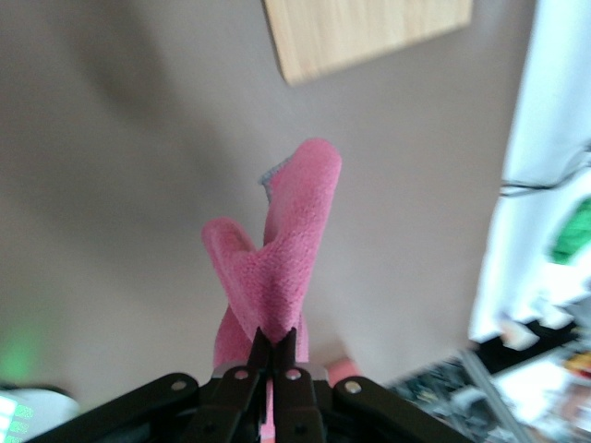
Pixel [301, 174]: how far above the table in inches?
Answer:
11.9
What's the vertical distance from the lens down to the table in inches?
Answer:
16.9
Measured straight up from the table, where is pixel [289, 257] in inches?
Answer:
13.2
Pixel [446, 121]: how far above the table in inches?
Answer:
0.0
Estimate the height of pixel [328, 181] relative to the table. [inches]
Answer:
12.1
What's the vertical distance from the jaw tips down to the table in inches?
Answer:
13.3
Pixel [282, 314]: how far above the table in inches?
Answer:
13.5
